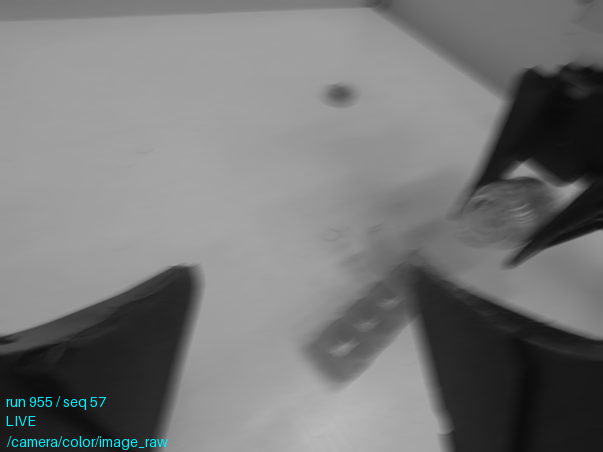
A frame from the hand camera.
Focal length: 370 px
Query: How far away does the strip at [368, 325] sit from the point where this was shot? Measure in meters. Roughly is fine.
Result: 0.28 metres.
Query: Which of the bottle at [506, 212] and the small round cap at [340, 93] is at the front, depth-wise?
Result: The bottle.
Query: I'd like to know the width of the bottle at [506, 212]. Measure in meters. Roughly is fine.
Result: 0.05 metres.
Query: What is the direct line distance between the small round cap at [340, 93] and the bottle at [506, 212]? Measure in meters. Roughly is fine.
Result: 0.32 metres.
